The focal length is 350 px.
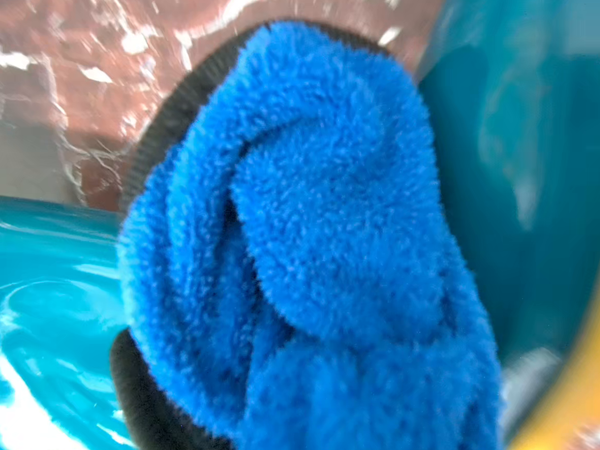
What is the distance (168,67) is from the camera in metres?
0.170

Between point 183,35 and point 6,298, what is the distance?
5.43 inches

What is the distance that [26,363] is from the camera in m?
0.186

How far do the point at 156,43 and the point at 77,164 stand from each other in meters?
0.083

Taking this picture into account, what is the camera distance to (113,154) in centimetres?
19.7

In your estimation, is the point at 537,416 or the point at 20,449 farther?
the point at 20,449

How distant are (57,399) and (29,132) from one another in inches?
5.24

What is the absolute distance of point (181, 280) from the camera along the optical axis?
0.231ft

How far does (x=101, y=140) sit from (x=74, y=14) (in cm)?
5.8

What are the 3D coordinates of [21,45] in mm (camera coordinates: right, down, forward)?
(-145, -89, 197)

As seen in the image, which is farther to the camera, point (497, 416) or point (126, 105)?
point (126, 105)

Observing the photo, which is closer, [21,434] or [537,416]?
[537,416]

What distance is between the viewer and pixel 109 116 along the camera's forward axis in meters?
0.191

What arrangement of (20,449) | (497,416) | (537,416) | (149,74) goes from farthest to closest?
(20,449) > (149,74) > (537,416) > (497,416)

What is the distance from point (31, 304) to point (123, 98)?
9.8 cm

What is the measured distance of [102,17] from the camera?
6.88 inches

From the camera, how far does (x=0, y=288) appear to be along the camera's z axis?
18.0 cm

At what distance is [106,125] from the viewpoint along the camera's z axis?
193 millimetres

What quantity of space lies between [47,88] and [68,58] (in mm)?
22

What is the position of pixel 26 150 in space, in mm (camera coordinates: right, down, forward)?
(-154, -41, 219)

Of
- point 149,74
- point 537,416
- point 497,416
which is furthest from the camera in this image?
point 149,74

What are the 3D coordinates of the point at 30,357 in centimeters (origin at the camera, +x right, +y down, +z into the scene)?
(-12.2, 5.6, 18.5)

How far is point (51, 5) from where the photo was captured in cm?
18.4
